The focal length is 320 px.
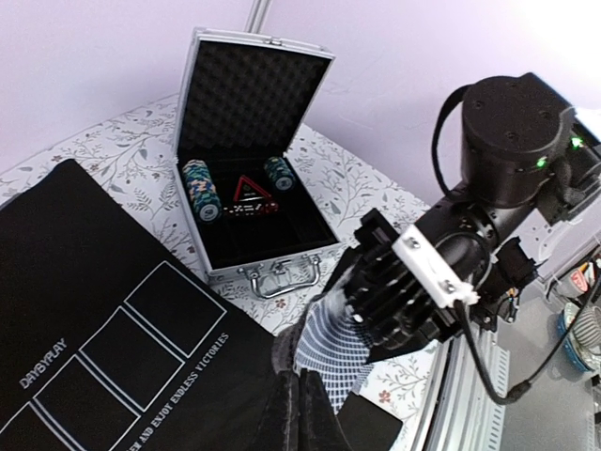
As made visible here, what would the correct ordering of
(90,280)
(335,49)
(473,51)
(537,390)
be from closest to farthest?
(90,280) → (537,390) → (473,51) → (335,49)

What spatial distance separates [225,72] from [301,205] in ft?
0.775

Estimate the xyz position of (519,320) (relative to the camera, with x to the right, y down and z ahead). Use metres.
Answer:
(0.474, 0.212, 0.547)

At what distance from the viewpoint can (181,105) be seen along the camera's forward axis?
0.391 m

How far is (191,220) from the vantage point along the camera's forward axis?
16.06 inches

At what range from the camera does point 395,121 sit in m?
0.699

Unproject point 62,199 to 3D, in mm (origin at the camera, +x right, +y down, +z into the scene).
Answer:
(-327, -30, 362)

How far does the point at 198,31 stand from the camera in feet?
1.053

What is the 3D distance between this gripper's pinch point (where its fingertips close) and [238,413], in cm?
25.3

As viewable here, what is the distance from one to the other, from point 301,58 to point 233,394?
0.430 metres

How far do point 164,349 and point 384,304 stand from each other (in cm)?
27.6

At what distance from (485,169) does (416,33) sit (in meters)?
0.576

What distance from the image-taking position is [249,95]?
0.435 m

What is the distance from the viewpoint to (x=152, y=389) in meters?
0.273

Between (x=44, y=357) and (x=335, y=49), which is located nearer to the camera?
(x=44, y=357)

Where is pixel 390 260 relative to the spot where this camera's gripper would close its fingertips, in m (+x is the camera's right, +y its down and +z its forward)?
(0.039, -0.035, 0.037)

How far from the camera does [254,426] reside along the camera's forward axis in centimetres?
28.5

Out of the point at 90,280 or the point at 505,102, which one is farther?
the point at 90,280

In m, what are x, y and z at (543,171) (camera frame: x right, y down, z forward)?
(0.133, -0.027, 0.137)

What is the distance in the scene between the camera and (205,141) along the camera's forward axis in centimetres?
47.5

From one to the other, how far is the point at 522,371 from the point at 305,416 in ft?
2.037

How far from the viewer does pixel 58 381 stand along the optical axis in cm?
23.3

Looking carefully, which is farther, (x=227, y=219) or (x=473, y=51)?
(x=473, y=51)

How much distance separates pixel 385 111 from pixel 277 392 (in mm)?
722

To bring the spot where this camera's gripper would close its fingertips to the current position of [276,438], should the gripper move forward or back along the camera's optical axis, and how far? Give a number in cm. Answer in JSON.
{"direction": "back", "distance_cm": 3.6}

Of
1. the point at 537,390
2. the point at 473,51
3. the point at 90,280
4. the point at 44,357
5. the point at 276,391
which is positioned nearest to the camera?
the point at 276,391

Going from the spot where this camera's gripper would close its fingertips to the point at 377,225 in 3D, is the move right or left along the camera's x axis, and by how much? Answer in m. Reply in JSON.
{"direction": "right", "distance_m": 0.051}
